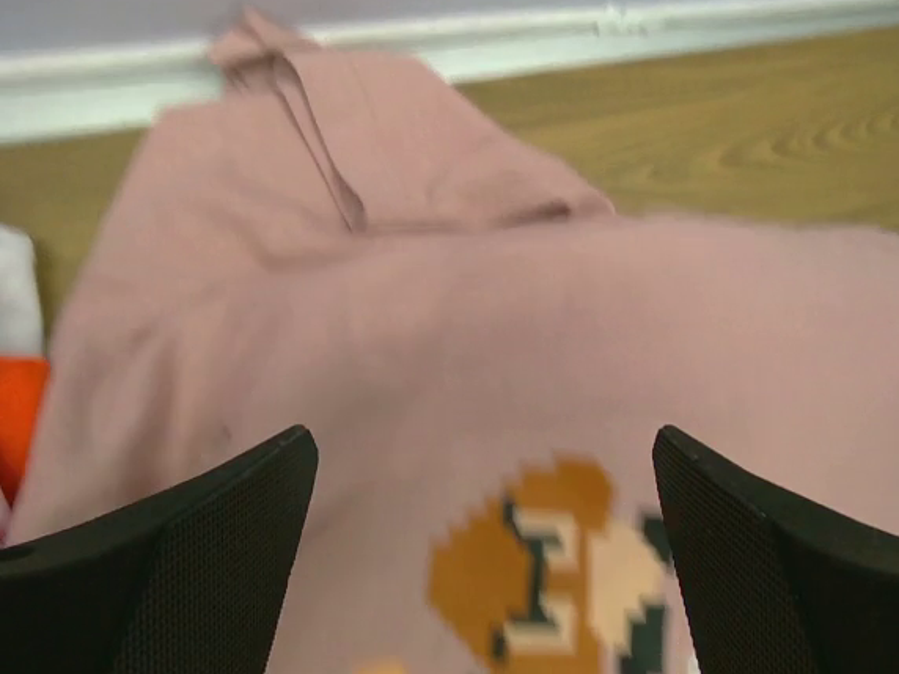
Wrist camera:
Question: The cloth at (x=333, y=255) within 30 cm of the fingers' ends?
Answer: yep

